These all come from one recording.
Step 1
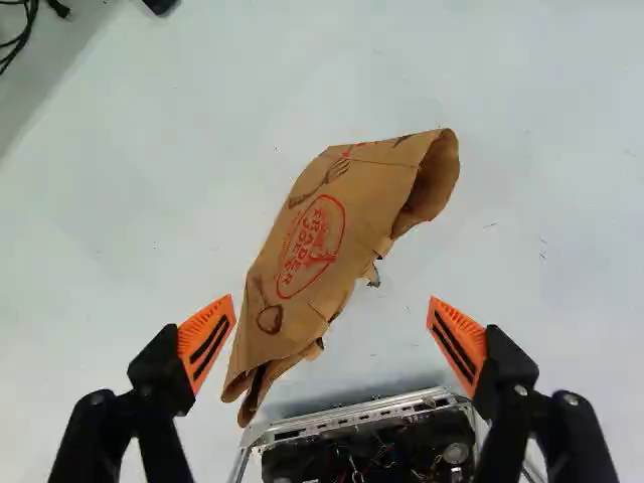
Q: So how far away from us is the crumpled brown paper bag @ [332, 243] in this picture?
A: It's 0.319 m away.
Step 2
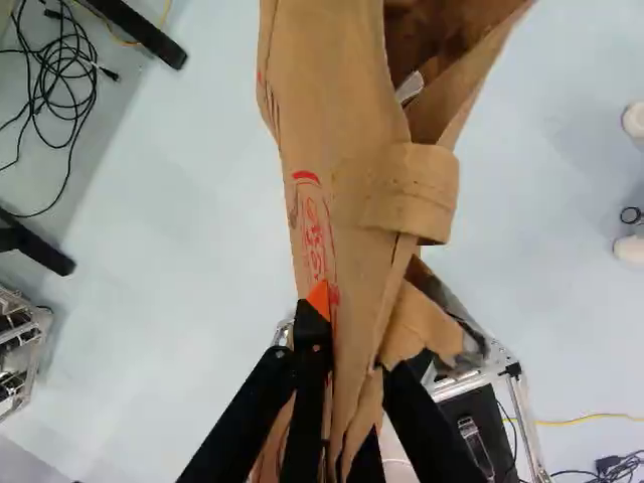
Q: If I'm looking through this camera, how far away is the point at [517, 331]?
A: Close to 0.989 m.
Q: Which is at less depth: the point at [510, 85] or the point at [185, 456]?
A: That would be the point at [510, 85].
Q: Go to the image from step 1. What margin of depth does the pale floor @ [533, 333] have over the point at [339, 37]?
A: Depth difference is 0.119 m.
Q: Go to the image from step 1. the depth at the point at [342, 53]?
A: About 0.495 m.
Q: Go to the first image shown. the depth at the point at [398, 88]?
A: I'd estimate 0.508 m.
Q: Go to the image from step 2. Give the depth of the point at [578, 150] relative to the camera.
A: That's 0.835 m.
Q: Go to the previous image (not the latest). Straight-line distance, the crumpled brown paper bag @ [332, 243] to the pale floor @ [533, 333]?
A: My estimate is 0.633 m.
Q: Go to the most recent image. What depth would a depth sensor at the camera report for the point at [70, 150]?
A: Around 0.829 m.
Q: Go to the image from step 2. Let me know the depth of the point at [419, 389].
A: 0.105 m or so.
